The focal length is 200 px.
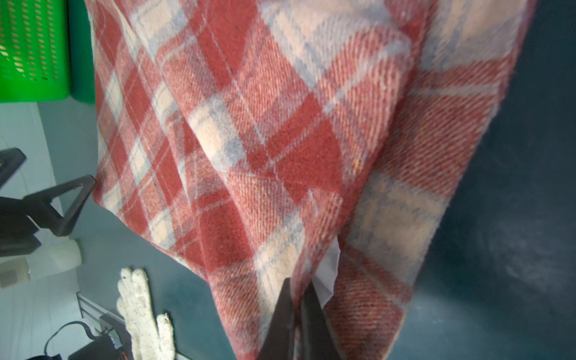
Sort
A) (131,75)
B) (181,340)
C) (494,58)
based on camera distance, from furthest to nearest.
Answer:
(181,340)
(131,75)
(494,58)

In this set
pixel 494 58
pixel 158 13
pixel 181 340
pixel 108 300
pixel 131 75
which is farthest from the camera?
pixel 108 300

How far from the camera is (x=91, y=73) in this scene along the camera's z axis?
30.5cm

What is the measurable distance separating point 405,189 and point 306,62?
67 millimetres

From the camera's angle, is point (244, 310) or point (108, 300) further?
point (108, 300)

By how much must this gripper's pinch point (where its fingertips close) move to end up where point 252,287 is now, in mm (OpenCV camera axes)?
(-23, 12, 26)

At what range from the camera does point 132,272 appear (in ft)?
1.050

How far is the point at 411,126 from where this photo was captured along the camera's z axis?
8.1 cm

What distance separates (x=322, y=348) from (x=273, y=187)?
6.7cm

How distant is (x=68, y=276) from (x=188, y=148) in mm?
686

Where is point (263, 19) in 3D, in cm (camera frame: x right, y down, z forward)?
(-1.6, -7.5, 10.5)

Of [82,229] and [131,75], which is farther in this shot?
[82,229]

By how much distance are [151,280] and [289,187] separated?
304mm

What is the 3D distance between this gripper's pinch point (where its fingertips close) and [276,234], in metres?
0.027

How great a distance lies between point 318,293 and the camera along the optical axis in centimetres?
9.0

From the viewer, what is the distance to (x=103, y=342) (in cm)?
35.6

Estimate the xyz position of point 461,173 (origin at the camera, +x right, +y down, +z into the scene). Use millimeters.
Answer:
(64, 0, 77)

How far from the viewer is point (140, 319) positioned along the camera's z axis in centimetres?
30.5

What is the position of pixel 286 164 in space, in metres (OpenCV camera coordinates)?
(-0.003, -0.005, 0.104)

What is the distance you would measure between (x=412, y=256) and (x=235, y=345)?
0.109 m

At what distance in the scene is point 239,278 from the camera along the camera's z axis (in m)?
0.123

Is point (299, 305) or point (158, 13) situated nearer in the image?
point (299, 305)

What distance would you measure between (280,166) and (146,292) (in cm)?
32.2

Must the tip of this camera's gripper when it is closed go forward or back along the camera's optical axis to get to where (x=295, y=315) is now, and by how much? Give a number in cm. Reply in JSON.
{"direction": "back", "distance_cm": 2.0}

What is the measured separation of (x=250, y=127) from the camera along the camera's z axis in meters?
0.114

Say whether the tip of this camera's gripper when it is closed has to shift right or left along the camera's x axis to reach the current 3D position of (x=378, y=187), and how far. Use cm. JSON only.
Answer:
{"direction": "right", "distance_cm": 3.8}

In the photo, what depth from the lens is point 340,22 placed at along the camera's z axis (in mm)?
79
